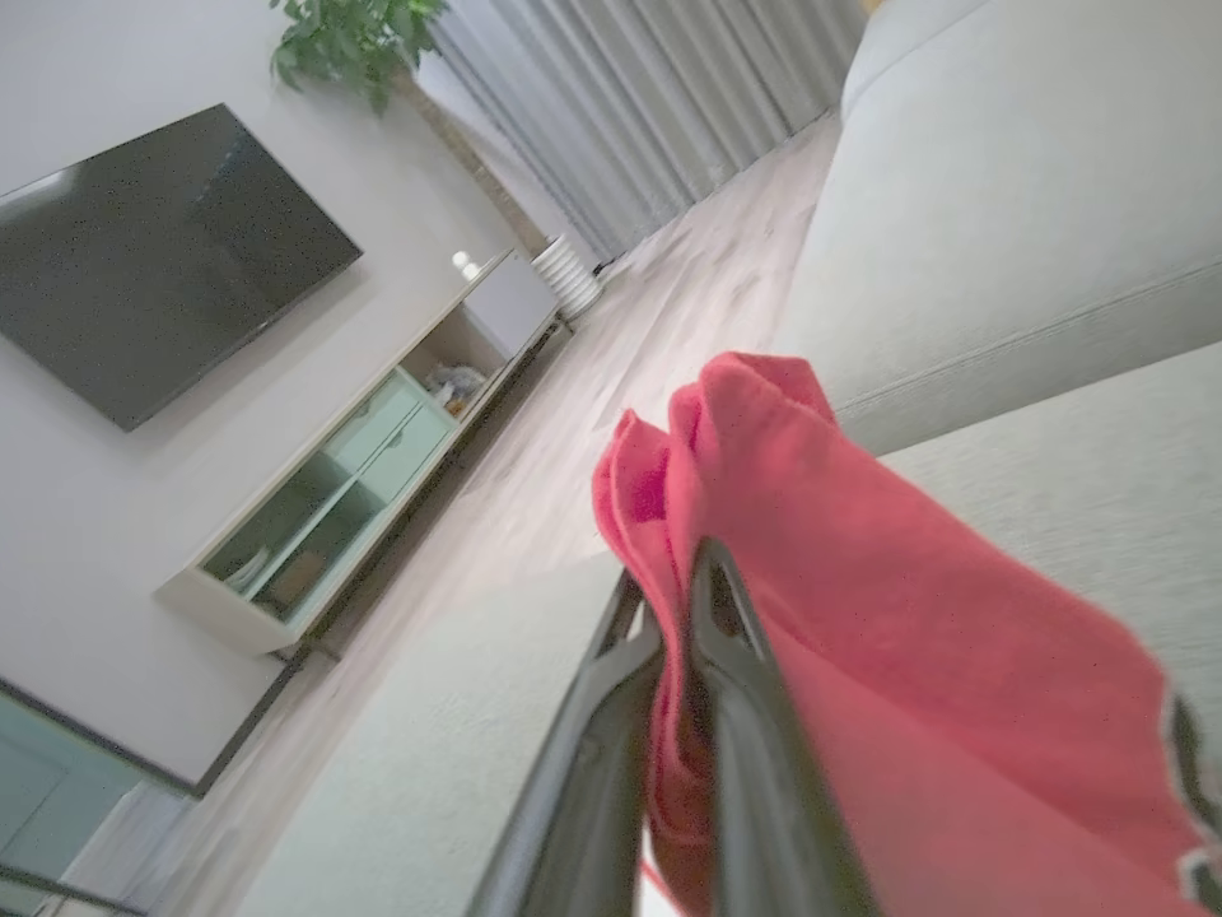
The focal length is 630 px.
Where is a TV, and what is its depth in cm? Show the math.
Pixel: (136, 256)
Edges: (68, 167), (217, 365)
Size in pixels = √((217 − 68)² + (365 − 167)²) = 248 px
True size ≈ 73.8 cm
Distance from the camera = focal length × true size / size in pixels = 630 × 73.8 / 248 = 187.5 cm
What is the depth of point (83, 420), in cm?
183.4
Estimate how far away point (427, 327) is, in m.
2.498
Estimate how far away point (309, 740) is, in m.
1.640
